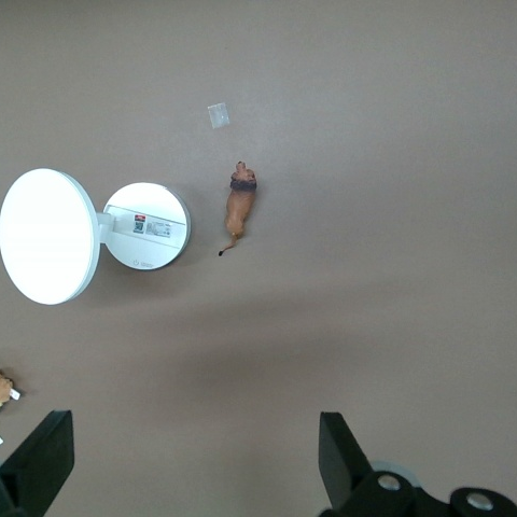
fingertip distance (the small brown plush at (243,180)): 37.8 cm.
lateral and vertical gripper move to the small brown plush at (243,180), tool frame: Right: 3.4 cm, up: 13.2 cm.
